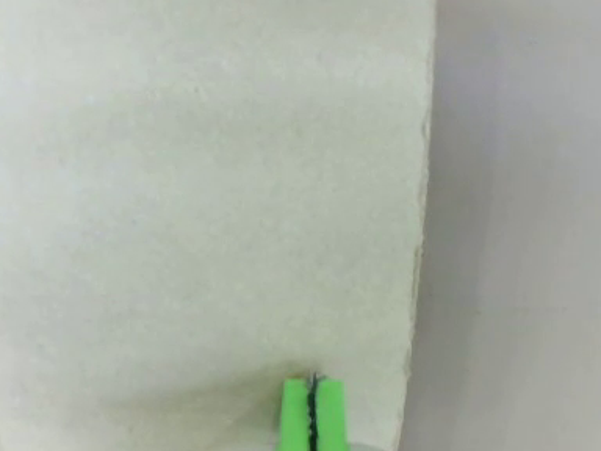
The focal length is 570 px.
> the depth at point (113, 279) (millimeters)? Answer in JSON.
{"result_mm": 138}
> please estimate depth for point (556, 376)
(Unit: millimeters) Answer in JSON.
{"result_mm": 211}
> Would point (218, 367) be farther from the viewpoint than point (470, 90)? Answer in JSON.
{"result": false}
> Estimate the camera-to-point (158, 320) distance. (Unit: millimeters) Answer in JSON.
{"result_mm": 141}
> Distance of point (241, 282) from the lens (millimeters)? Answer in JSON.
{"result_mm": 140}
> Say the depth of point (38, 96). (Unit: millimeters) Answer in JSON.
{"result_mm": 124}
